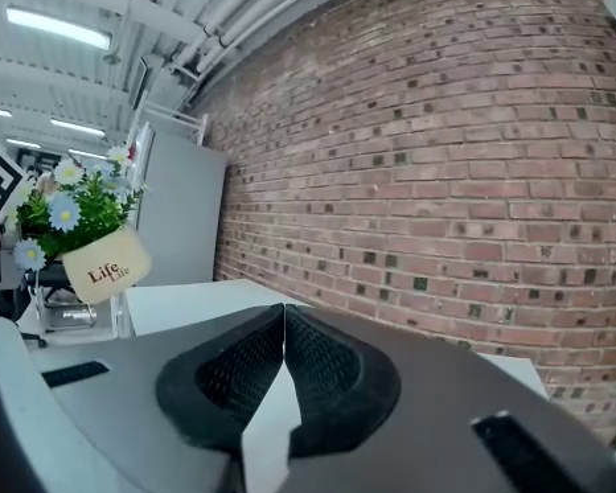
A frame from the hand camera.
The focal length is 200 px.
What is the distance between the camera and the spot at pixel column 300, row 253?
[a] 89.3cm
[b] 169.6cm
a
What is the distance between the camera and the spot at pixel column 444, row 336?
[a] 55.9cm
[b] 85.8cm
a
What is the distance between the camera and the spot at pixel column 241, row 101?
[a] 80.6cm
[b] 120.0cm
b
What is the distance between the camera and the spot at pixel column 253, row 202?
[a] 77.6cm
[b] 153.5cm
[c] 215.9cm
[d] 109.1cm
d
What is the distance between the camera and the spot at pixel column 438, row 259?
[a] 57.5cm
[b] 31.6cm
a
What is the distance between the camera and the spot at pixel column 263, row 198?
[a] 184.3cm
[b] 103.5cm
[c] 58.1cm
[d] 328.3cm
b
